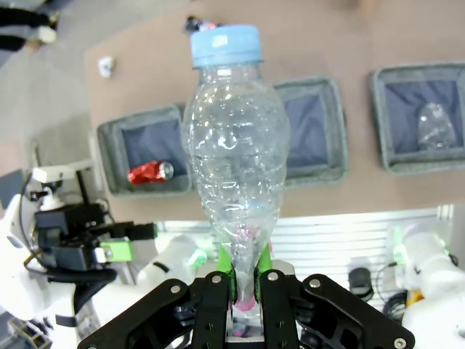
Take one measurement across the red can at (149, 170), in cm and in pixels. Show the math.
Actual size ~ 5.6 cm
Edges: (149, 162), (151, 182)
Size in the image = sqrt((151 - 149)**2 + (182 - 162)**2) = 20 px
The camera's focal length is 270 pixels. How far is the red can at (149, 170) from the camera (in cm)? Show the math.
Depth = focal length * actual size / size in the image = 270 * 5.6 / 20 = 75.6 cm
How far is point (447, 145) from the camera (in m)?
0.473
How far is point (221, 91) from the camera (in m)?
0.097
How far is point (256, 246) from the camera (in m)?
0.112
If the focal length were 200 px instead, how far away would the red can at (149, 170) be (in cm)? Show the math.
Depth = focal length * actual size / size in the image = 200 * 5.6 / 20 = 56.0 cm
